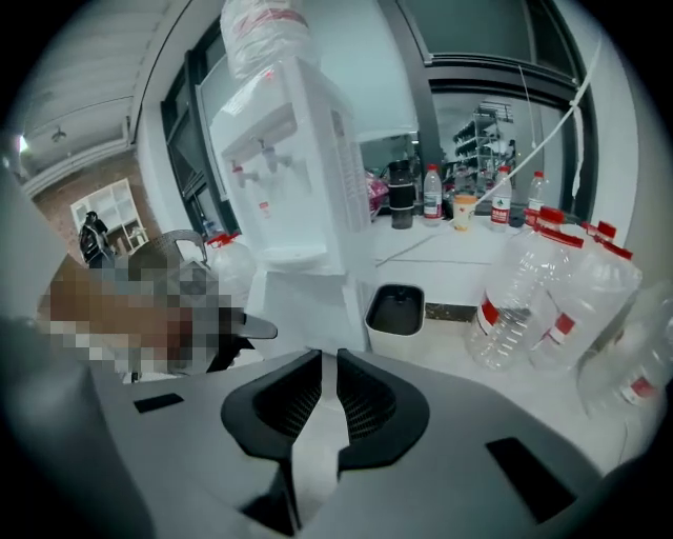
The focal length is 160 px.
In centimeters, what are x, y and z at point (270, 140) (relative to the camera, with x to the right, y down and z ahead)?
(-13.1, -27.0, 26.9)

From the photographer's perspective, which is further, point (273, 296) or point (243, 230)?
point (273, 296)

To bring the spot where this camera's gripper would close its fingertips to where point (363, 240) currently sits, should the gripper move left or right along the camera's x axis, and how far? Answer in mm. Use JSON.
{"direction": "right", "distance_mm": 95}

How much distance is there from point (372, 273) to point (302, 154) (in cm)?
44.0

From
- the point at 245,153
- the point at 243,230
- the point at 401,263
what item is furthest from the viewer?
the point at 401,263

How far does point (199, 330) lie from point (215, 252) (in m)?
0.74

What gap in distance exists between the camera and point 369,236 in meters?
0.51

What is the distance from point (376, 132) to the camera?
636mm

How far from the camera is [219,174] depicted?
117.9 cm

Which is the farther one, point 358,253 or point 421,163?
point 421,163

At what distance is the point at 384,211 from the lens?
0.71 m

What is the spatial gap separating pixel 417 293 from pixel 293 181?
1.768 ft

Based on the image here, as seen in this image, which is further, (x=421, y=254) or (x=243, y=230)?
(x=421, y=254)

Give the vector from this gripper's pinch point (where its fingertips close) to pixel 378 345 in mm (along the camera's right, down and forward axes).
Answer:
(158, 205, 385)

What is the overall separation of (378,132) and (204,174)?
1.52 metres

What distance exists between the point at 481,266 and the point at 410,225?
30.4 cm

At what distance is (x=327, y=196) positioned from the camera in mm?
269

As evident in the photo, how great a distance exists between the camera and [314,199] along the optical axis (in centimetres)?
27.6

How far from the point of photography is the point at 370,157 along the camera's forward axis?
2.355 ft

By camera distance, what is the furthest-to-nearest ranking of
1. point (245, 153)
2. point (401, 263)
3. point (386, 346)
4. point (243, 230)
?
point (401, 263) → point (386, 346) → point (243, 230) → point (245, 153)

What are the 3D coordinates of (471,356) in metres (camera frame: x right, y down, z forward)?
(0.483, 0.305, 0.407)

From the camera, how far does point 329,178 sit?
0.27m

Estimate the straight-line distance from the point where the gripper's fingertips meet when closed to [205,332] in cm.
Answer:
18.3

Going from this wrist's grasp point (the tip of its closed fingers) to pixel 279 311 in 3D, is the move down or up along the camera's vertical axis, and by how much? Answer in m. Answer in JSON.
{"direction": "down", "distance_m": 0.098}

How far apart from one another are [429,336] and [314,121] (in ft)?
2.45

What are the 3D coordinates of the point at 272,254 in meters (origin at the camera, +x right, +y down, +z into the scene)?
(-0.160, -0.039, 0.410)

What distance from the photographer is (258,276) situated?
0.52 metres
